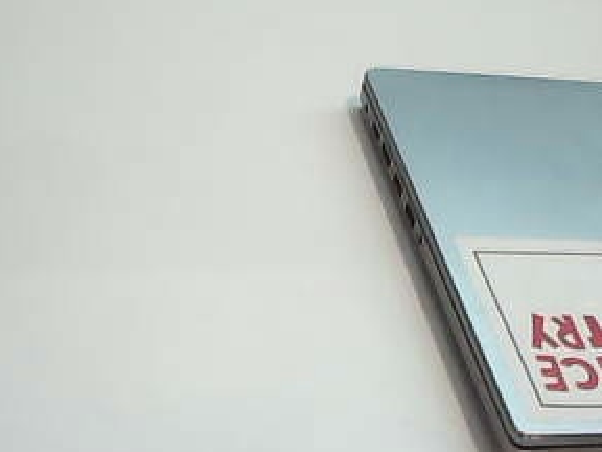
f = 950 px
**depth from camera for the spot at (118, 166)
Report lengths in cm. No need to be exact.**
42

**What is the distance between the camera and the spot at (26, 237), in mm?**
378

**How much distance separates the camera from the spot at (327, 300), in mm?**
384

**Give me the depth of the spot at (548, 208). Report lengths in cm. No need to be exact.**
42

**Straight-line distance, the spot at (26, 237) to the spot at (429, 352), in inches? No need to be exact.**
6

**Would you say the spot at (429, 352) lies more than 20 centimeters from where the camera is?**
yes

